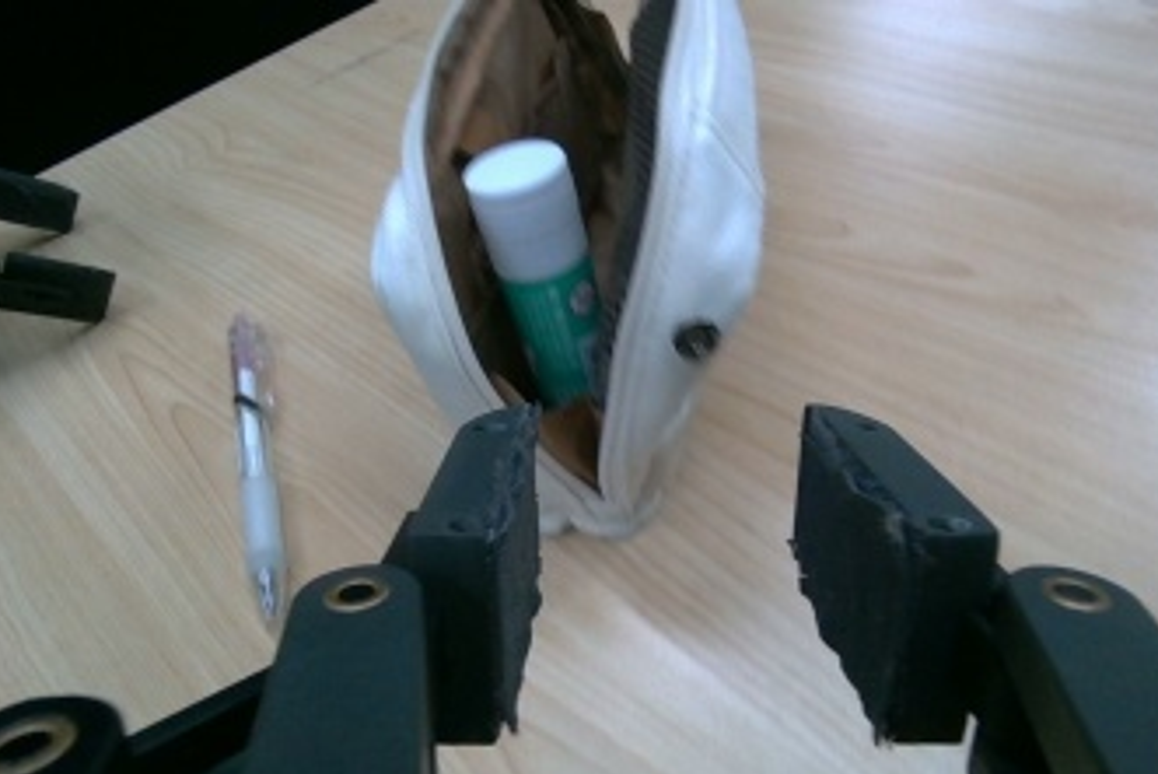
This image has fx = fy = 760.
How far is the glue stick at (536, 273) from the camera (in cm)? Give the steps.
Real span ≈ 2.3 cm
Endpoints: (502, 285), (588, 256)
Span in the image = sqrt((588 - 502)^2 + (285 - 256)^2) = 91 px
Depth = focal length * real span / span in the image = 760 * 2.3 / 91 = 19.2 cm
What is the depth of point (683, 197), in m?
0.158
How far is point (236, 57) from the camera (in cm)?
63.1
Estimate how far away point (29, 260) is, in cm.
30.7
